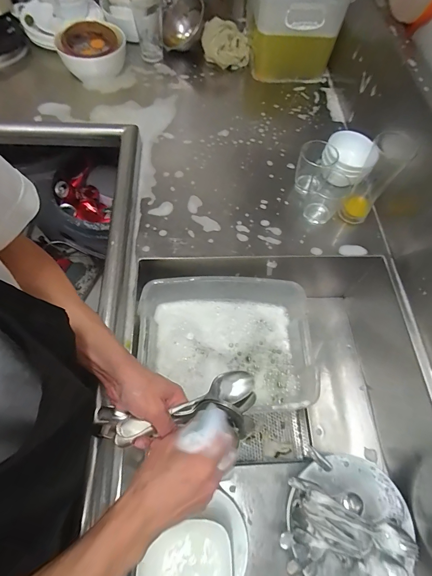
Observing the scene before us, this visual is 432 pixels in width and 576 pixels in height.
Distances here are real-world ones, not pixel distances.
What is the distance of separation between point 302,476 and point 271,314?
0.312 m

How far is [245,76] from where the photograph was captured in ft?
3.136

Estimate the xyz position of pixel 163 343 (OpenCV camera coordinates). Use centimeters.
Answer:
(-10.6, 11.3, 62.8)

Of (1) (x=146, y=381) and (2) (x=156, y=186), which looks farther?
(2) (x=156, y=186)

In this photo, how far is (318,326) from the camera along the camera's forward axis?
2.726ft

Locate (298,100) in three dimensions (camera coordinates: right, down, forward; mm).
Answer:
(234, -530, 877)

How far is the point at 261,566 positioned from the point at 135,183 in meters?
0.805

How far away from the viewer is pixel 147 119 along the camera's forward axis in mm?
828

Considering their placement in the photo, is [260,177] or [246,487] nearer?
[246,487]

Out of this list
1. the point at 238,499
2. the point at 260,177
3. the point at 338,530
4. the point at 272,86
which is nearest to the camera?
the point at 338,530

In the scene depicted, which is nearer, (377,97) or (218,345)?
(218,345)

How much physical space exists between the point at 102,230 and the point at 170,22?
695 millimetres

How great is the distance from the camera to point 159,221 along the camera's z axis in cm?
66.7

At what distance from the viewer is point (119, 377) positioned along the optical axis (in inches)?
15.16

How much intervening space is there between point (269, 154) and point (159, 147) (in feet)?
0.906

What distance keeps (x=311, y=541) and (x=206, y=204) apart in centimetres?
67.2

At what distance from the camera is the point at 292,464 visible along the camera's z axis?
64.6cm

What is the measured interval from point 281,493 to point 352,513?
13.1cm

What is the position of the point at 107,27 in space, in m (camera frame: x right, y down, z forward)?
(-0.309, -0.745, 0.888)

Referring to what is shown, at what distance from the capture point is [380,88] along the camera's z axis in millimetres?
714

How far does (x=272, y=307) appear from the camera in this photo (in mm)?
645

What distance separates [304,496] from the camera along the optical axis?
0.573m

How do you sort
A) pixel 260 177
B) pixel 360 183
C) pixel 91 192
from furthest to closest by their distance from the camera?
pixel 91 192 > pixel 260 177 > pixel 360 183
